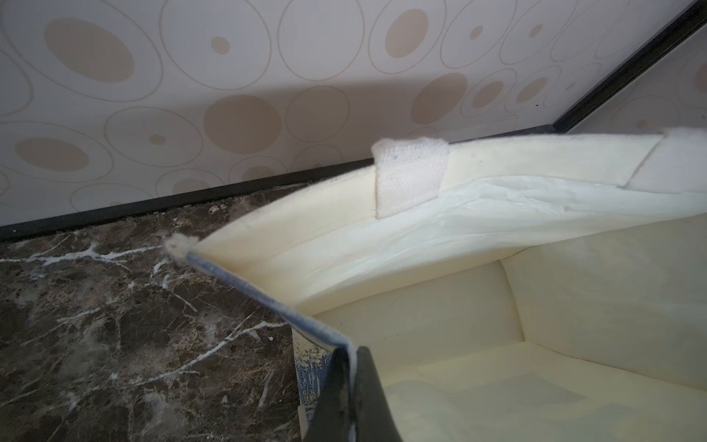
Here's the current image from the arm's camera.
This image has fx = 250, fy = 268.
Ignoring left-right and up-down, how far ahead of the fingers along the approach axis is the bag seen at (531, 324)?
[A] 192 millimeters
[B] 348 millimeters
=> A
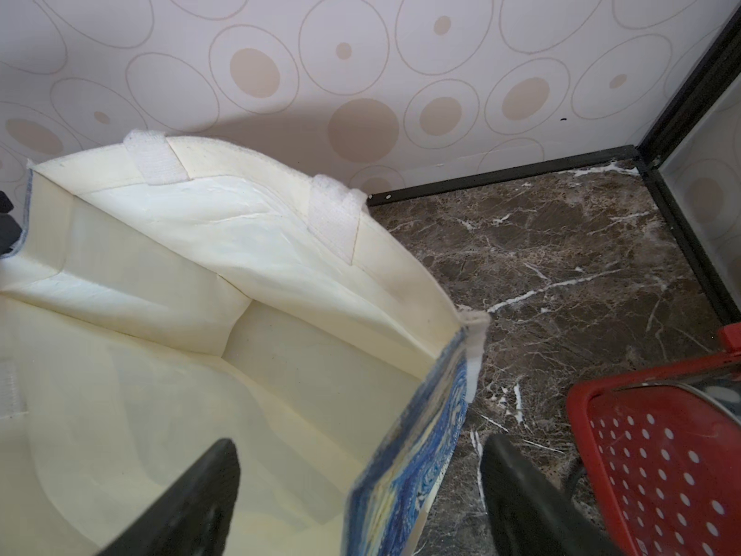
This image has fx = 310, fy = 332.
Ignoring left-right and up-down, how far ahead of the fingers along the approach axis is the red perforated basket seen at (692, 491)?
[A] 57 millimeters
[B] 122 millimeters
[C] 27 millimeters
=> A
